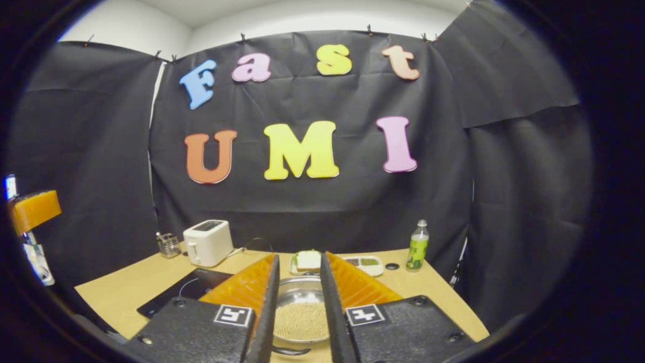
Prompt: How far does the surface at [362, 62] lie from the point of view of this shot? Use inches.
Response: Roughly 37.7 in from the viewpoint.

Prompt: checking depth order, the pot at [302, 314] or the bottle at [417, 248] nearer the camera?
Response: Pretty sure it's the pot.

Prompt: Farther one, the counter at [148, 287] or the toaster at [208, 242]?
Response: The toaster, it's more distant.

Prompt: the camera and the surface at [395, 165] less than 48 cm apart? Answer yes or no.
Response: no

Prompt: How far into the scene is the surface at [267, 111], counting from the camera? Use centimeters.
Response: It's about 97.8 cm away.

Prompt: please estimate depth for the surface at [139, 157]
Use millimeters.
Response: Its depth is about 745 mm.

